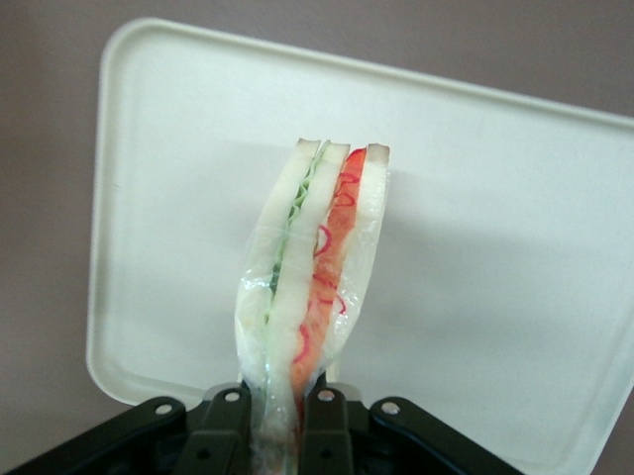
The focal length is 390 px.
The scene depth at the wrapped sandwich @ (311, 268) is 13.5 centimetres.
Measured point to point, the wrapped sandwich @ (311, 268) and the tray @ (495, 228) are 16.4 centimetres apart.
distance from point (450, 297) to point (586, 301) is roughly 9.1 centimetres
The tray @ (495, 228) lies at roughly 24.9 centimetres from the camera.
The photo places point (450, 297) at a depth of 26.2 centimetres.
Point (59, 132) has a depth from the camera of 25.4 centimetres.
